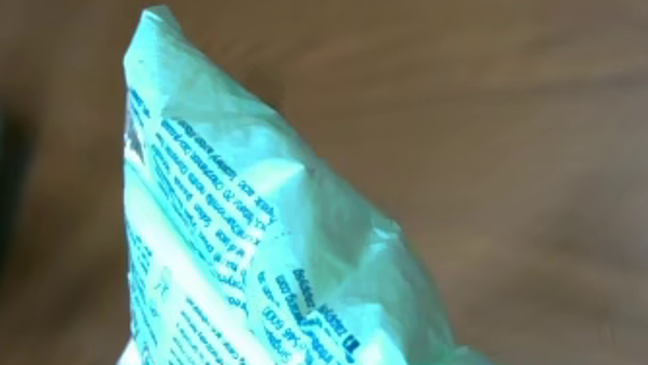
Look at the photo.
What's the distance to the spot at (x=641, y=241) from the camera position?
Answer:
around 30.5 centimetres
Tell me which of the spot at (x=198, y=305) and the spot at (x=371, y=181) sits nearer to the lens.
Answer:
the spot at (x=198, y=305)
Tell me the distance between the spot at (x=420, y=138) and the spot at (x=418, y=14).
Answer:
around 8.6 centimetres
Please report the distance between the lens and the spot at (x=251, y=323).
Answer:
around 9.9 centimetres
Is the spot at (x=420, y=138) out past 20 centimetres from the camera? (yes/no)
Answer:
yes
